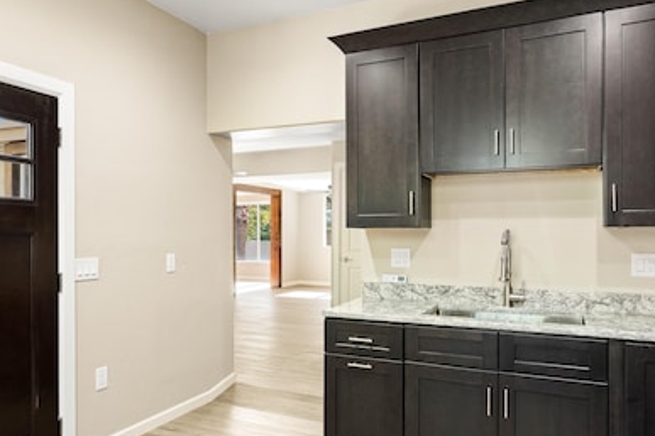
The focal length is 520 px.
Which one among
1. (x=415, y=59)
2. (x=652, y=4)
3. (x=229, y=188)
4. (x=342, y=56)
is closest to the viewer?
(x=652, y=4)

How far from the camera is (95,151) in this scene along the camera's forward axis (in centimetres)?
316

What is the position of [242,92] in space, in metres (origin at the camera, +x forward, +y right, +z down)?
(4.03, -0.65, -0.96)

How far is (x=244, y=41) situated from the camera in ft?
13.3

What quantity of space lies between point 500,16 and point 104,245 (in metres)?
2.65

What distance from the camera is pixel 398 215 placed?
309 cm

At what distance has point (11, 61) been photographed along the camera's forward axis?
8.83ft

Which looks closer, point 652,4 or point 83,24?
point 652,4

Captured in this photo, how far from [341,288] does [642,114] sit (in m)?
4.84

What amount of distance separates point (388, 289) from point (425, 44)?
1.53m

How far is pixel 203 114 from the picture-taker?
163 inches

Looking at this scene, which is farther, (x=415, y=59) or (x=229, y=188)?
(x=229, y=188)

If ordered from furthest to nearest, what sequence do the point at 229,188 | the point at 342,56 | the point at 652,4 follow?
the point at 229,188 > the point at 342,56 > the point at 652,4

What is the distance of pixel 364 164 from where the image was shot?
10.4 feet

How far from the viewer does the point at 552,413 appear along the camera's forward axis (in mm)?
2410

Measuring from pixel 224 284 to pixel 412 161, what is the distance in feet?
6.97

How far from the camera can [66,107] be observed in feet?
9.77

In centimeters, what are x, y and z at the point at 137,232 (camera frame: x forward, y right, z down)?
(346, -127, 10)

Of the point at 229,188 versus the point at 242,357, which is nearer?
the point at 229,188

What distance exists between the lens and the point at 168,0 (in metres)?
3.60

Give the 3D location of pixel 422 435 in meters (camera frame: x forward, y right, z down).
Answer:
(2.67, 0.49, 1.14)

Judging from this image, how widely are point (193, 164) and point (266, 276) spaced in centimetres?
925

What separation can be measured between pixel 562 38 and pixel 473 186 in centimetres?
94
